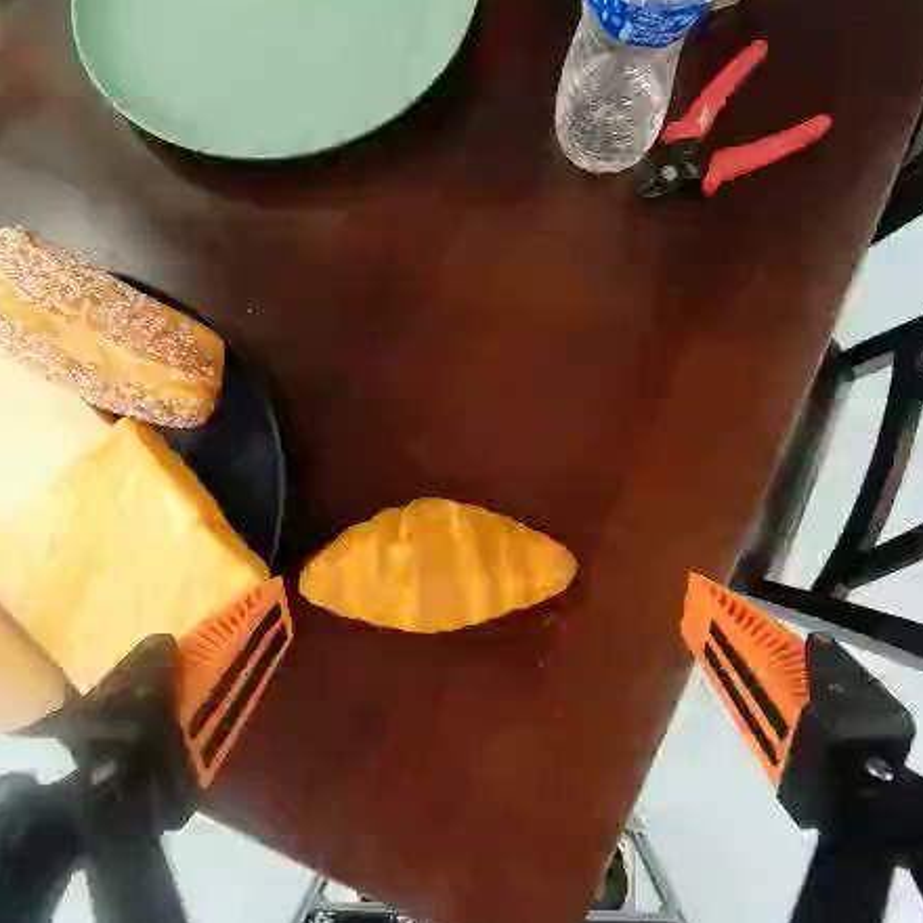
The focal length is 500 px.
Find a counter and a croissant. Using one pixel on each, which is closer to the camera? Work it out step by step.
Counter: at (485, 342), depth ≈ 29.5 cm
Croissant: at (441, 567), depth ≈ 24.3 cm
Depths: 24.3 < 29.5
Closer to the camera: croissant
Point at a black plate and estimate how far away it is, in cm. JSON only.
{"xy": [250, 466], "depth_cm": 28.1}
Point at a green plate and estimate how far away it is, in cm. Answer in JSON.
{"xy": [280, 47], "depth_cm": 30.7}
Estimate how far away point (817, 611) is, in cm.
49.4
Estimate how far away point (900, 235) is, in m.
1.036
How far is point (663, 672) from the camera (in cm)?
27.7
